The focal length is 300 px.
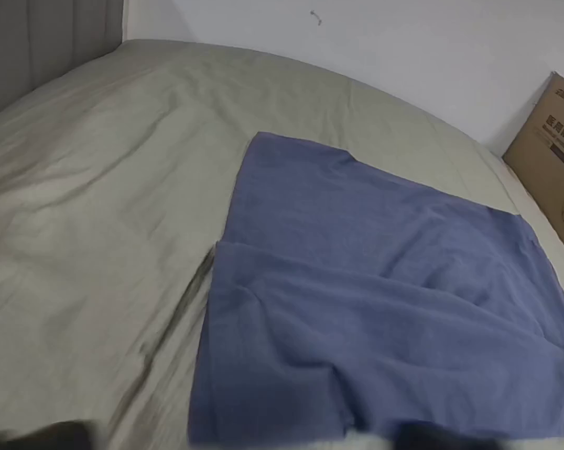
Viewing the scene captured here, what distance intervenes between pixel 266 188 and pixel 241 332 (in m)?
0.165

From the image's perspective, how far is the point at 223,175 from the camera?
11.93 inches

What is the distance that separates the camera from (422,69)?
89.5 cm

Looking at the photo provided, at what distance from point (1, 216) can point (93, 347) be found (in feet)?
0.554

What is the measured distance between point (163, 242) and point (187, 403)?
12.4 cm

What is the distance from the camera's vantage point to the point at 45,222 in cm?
19.8

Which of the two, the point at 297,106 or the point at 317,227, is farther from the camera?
the point at 297,106

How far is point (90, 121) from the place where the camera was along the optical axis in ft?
1.086

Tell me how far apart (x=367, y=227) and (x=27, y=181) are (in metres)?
0.353

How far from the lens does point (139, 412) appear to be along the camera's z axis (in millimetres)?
124

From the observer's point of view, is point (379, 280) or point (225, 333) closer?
point (225, 333)

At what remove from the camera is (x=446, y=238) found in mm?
356

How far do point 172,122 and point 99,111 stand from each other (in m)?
0.114

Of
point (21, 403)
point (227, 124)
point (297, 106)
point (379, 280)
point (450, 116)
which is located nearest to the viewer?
point (21, 403)

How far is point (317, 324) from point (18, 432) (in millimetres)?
206

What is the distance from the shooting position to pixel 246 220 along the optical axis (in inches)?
10.27

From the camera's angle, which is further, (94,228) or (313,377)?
(94,228)

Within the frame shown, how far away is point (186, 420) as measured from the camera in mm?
129

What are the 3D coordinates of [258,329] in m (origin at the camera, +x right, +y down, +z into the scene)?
(-0.015, 0.067, 0.183)

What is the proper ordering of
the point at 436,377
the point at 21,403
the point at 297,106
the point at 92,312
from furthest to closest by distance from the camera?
the point at 297,106 → the point at 436,377 → the point at 92,312 → the point at 21,403

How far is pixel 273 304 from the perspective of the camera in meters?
0.203

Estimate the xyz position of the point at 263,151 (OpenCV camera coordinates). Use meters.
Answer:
(-0.020, -0.090, 0.359)

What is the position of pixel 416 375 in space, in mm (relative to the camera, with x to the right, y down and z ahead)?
(106, 108, 193)
